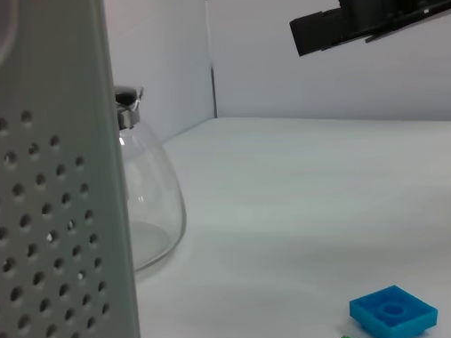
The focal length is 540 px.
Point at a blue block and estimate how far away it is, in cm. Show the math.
Pixel: (390, 313)
Opposite edges: (362, 327), (425, 303)
Size in pixels = √((425 - 362)² + (327 - 303)²) = 67 px
Real size ≈ 3.5 cm
Distance = focal length · real size / size in pixels = 540 · 3.5 / 67 = 28.2 cm
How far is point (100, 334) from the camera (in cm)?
21.5
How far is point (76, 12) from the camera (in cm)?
18.2
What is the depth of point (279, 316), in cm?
31.0
